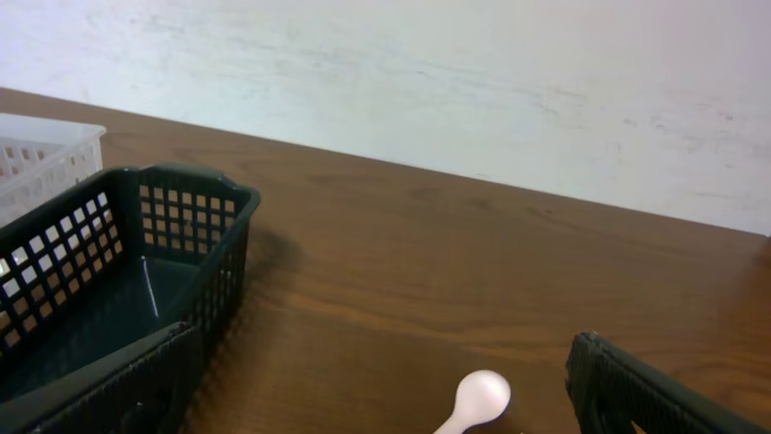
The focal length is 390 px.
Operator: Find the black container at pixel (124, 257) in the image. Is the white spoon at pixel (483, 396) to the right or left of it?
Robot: right
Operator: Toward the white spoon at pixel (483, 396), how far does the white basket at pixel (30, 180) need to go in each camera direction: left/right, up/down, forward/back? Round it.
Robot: right: 13 inches, down: 6 inches and back: 0 inches
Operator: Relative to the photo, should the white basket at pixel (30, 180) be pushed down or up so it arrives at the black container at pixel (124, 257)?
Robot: down
